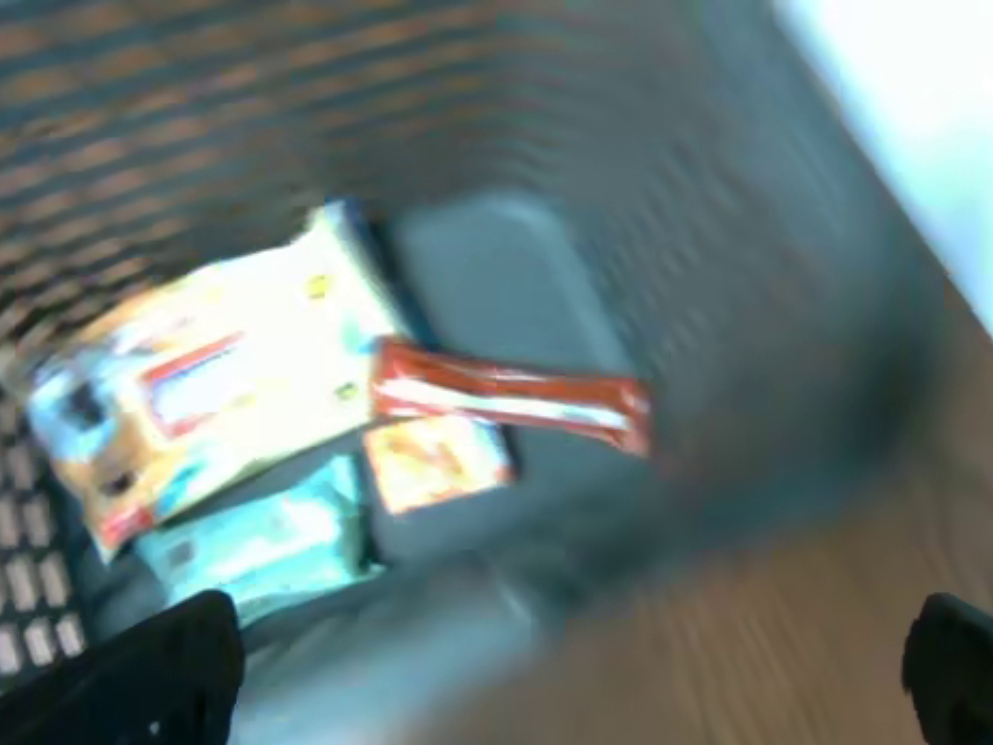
(1) Packing a shelf left to right in the order shown in the photo, does the yellow-white snack packet seen at (x=200, y=398) go in before or after the grey block seen at (x=501, y=280)?
Solution: before
(2) Turn this picture upside down. Is the yellow-white snack packet seen at (x=200, y=398) then on the right or left of the grey block seen at (x=501, y=280)?
Solution: right
(3) Scanning the image left to right, which of the red bar seen at (x=512, y=402) or the teal packet seen at (x=265, y=546) would the arm reach last?
Solution: the red bar
(4) On a round trip from its current spot to the teal packet seen at (x=265, y=546) and back, does the gripper's return leg head left in the camera view?
Solution: no
(5) Printing this photo line by line beginning at the top, would the grey block seen at (x=501, y=280) start printing earlier than the red bar seen at (x=512, y=402)?
Solution: yes
